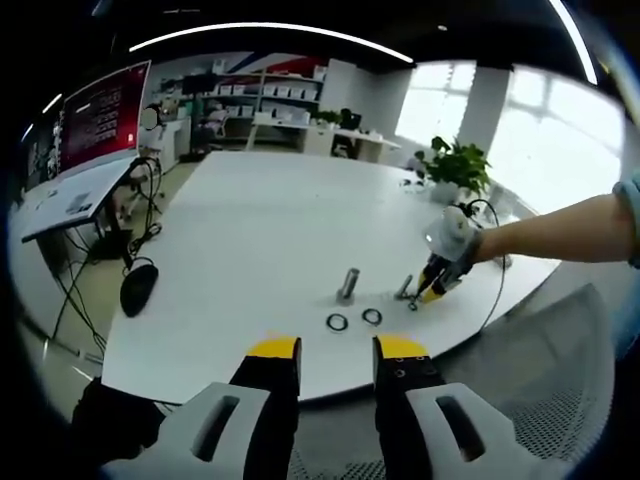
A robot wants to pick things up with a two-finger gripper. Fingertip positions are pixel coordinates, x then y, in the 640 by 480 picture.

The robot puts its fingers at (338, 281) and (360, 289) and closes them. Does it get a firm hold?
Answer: Yes

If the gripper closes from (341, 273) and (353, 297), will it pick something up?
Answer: Yes

